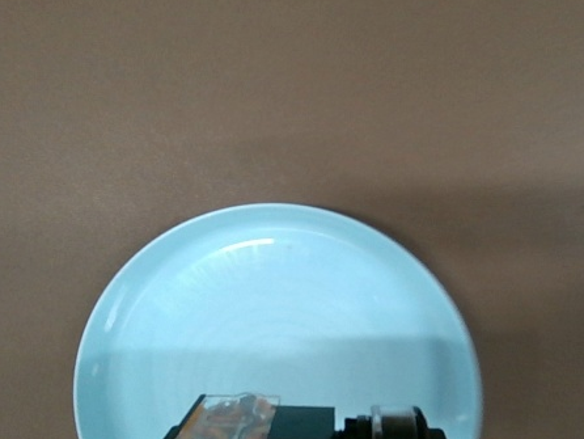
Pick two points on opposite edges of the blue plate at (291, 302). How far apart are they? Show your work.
True size ≈ 17.3 cm
Edges: (80, 345), (467, 335)
Size in pixels = √((467 − 80)² + (345 − 335)²) = 387 px
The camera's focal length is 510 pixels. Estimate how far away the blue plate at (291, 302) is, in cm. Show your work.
Distance = focal length × true size / size in pixels = 510 × 17.3 / 387 = 22.8 cm
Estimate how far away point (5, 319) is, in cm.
24.5
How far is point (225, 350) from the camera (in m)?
0.238
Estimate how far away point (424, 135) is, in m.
0.233
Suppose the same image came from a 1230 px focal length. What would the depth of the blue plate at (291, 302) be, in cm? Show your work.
Distance = focal length × true size / size in pixels = 1230 × 17.3 / 387 = 55.0 cm
